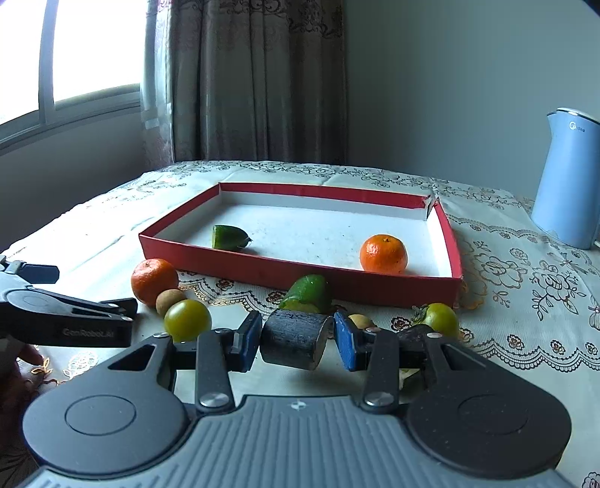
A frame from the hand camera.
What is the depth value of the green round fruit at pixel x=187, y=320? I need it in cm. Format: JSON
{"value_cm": 17.4}
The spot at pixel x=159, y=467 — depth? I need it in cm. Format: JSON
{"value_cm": 3.4}
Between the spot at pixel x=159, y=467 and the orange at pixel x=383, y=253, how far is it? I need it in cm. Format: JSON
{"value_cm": 22.5}
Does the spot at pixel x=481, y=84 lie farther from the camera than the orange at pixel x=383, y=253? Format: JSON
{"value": true}
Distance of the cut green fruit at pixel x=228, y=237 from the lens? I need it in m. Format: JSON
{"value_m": 0.275}
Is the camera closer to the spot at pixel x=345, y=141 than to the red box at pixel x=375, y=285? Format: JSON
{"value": false}
